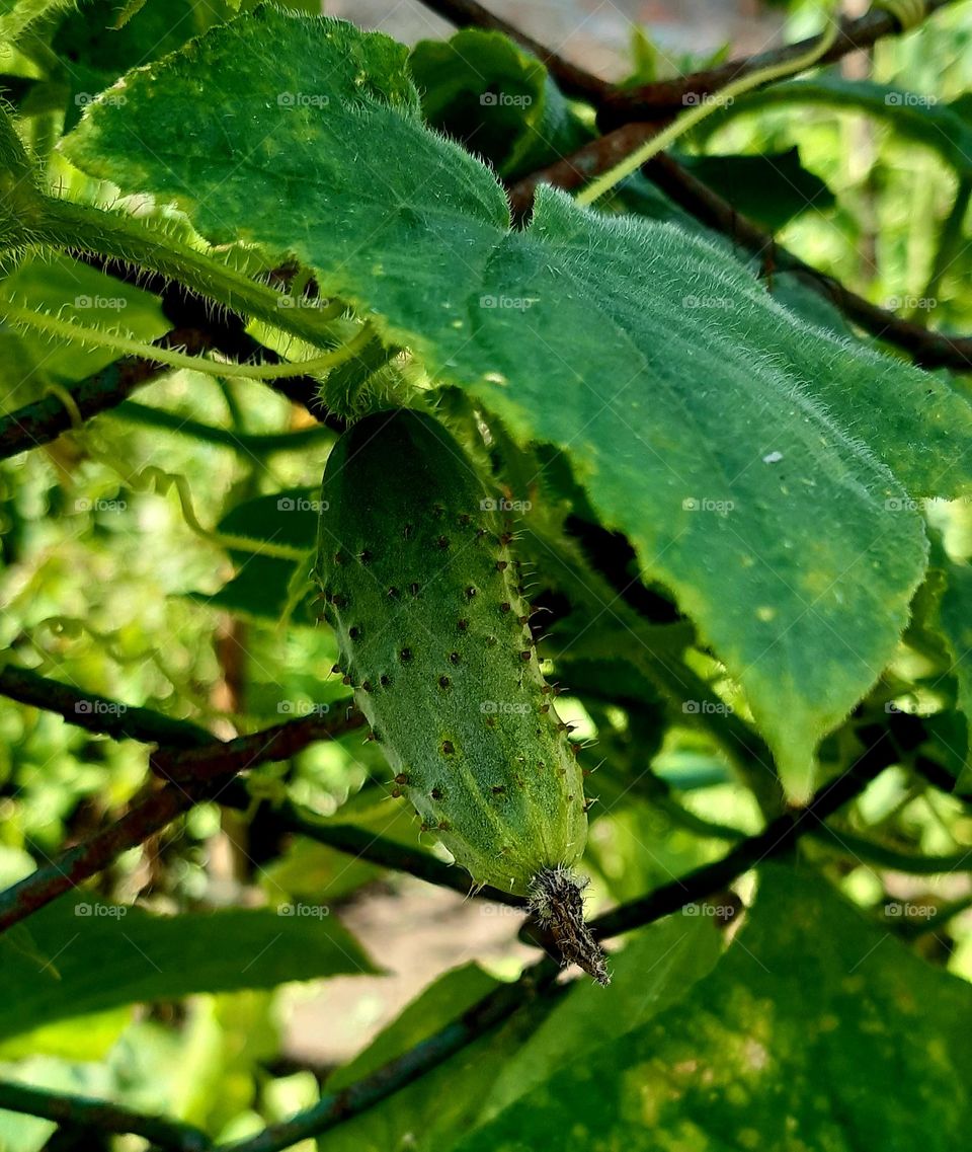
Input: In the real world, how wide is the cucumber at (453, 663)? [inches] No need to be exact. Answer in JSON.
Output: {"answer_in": 1}
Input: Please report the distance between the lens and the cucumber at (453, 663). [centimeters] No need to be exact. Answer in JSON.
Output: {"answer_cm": 28}
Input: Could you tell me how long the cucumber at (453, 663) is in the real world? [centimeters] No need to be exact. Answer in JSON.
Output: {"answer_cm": 9}
